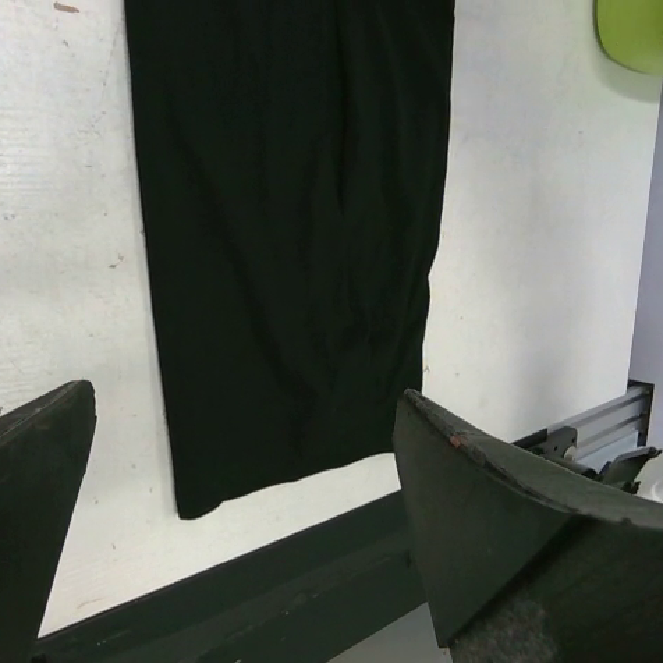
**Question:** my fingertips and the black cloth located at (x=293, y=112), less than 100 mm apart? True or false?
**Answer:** False.

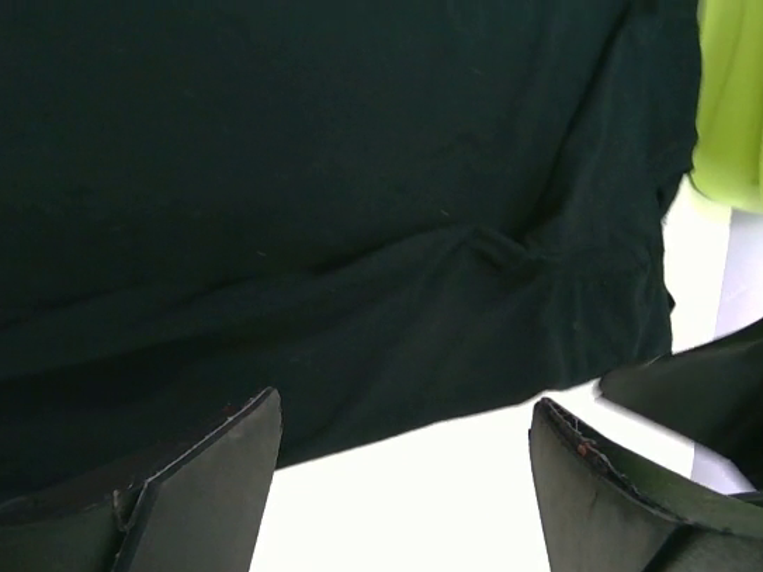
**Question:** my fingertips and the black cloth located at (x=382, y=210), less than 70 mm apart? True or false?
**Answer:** False.

